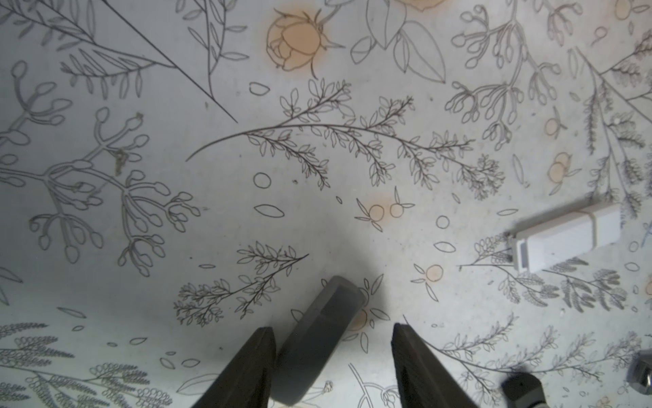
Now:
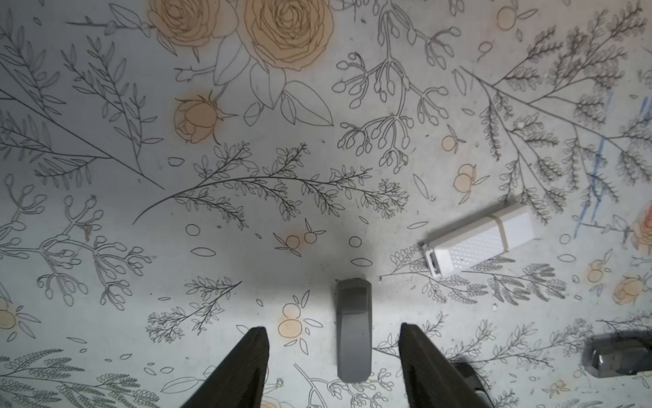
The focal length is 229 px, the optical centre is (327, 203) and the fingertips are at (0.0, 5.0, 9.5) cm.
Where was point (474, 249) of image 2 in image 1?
[566, 244]
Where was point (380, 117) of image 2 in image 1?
[493, 84]
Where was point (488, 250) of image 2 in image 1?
[578, 247]
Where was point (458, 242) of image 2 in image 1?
[553, 235]
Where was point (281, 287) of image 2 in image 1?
[352, 267]
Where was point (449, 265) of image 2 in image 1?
[540, 258]
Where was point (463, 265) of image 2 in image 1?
[553, 260]
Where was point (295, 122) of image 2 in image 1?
[406, 71]
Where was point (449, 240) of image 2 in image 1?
[543, 232]
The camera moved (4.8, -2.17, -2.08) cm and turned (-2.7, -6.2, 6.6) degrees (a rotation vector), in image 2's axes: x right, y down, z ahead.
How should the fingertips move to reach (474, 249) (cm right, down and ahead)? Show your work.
Same point in image 1: (566, 244)
Lens distortion: small
Corrected for the turn = (566, 244) rotated by (2.7, 6.2, -6.6) degrees = (626, 205)
Parallax in x = 626 - 474 = 152 px
Pixels from centre = 626 - 327 = 299 px
Depth = (focal length * move right - pixels from centre * move ahead) / parallax = (229 * 4.8 - 299 * (-2.08)) / 152 = (1099.2 - (-621.92)) / 152 = 1721.12 / 152 = 11.3 cm
Right of the camera ~ 7.3 cm
Down from the camera ~ 2.1 cm
From the fingertips = (right, down, depth) - fingertips = (7.3, 2.1, 11.3) - (0.0, 5.0, 9.5) = (7.3, -2.9, 1.8) cm
Between the fingers? no
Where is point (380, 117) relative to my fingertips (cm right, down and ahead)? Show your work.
Same point in image 1: (493, 84)
Lens distortion: small
Corrected for the turn = (493, 84) rotated by (2.7, 6.2, -6.6) degrees = (522, 36)
Parallax in x = 522 - 380 = 142 px
Pixels from centre = 522 - 327 = 195 px
Depth = (focal length * move right - pixels from centre * move ahead) / parallax = (229 * 4.8 - 195 * (-2.08)) / 142 = (1099.2 - (-405.6)) / 142 = 1504.8 / 142 = 10.6 cm
Right of the camera ~ 2.5 cm
Down from the camera ~ -3.7 cm
From the fingertips = (right, down, depth) - fingertips = (2.5, -3.7, 10.6) - (0.0, 5.0, 9.5) = (2.5, -8.7, 1.1) cm
Between the fingers? no
